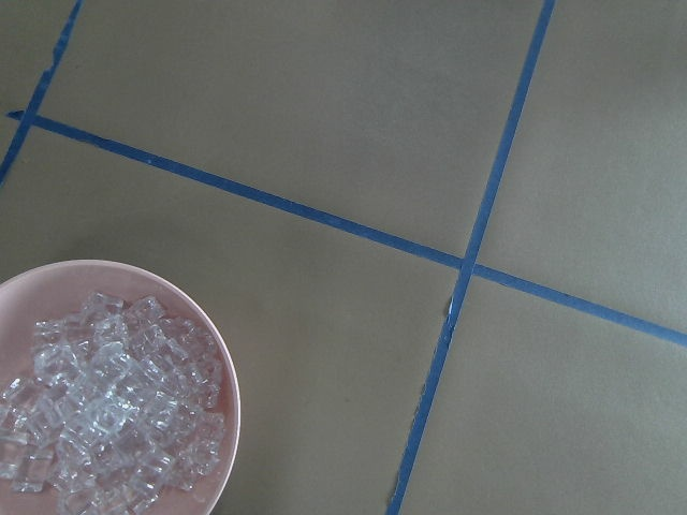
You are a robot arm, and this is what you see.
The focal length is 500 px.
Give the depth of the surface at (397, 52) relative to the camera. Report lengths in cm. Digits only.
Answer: 46
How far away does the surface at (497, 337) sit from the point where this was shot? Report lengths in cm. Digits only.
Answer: 43
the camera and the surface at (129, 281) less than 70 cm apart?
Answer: Yes.
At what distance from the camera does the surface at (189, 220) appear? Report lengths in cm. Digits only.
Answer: 43
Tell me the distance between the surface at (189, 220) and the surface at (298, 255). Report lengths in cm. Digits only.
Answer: 10
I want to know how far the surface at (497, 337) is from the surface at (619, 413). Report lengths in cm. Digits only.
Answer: 12
